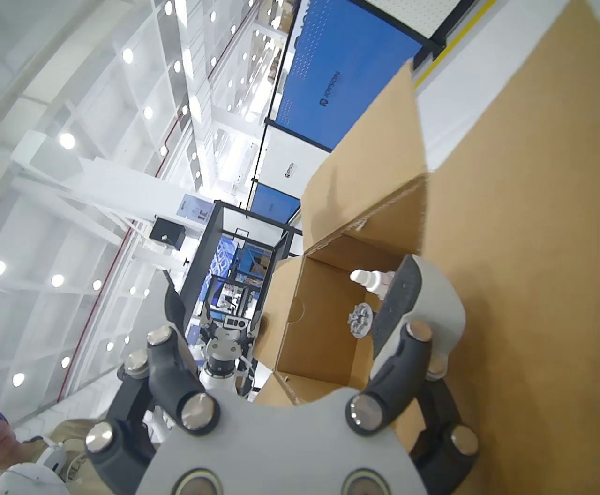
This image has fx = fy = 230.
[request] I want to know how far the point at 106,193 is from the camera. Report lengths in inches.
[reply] 138.7 inches
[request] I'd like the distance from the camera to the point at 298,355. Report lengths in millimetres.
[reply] 411 millimetres
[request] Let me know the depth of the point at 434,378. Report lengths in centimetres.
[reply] 7.7 centimetres
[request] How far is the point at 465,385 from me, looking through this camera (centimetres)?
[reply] 11.3 centimetres
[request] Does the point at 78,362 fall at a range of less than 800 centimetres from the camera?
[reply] yes
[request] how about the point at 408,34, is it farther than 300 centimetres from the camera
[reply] no
